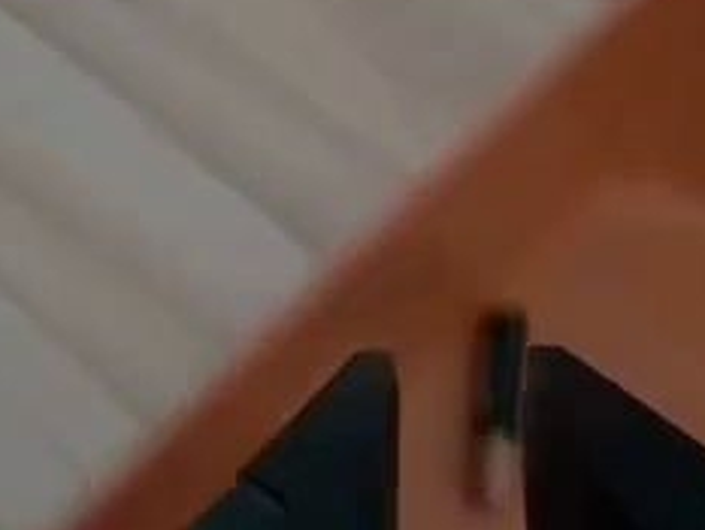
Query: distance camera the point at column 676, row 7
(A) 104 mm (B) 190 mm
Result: B
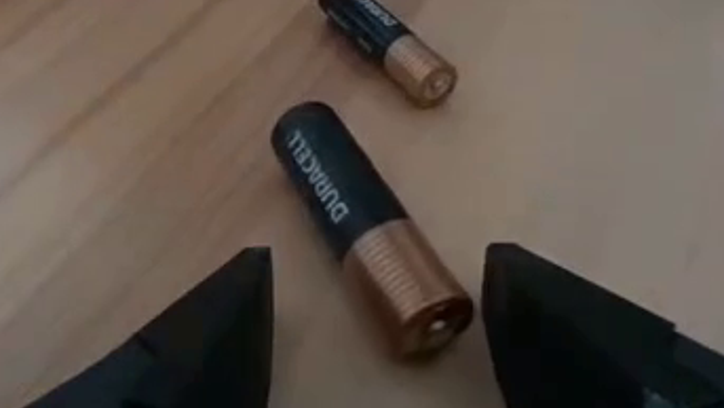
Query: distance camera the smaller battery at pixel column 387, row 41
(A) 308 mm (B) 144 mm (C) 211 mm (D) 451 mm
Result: B
